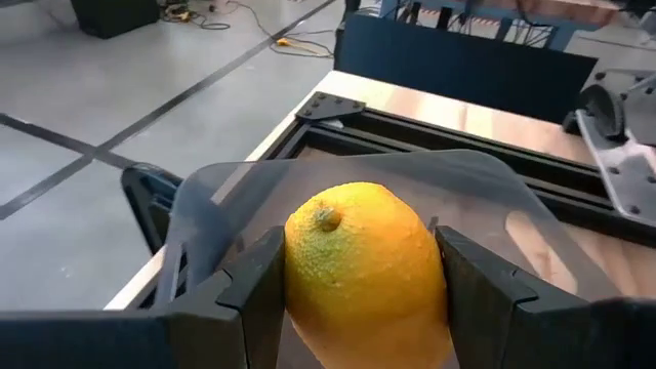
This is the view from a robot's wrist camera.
**I want to know how far the spot at x=505, y=135 is from the yellow lemon at x=364, y=268.
1) 18 centimeters 2) 36 centimeters**
2

**I want to know how far the spot at x=170, y=51 is from the spot at x=294, y=53.
1) 331 centimeters 2) 179 centimeters 3) 97 centimeters**
3

**I want to know how far the spot at x=24, y=270 is from the spot at x=567, y=212.
1) 56 centimeters 2) 155 centimeters 3) 94 centimeters 4) 258 centimeters**
2

**I want to know how far the spot at x=39, y=125 is from the spot at x=234, y=286.
1) 2350 centimeters 2) 233 centimeters 3) 504 centimeters 4) 1088 centimeters**
2

**camera to the spot at x=39, y=125 distance pls
1) 387 centimeters 2) 1835 centimeters 3) 842 centimeters 4) 177 centimeters**
4

**Report the depth value at the yellow lemon at x=364, y=268.
1) 8 centimeters 2) 4 centimeters**
1

**Tell me which of the spot at x=234, y=286 and the spot at x=294, y=53 sits nearer to the lens.
1) the spot at x=294, y=53 2) the spot at x=234, y=286**
2

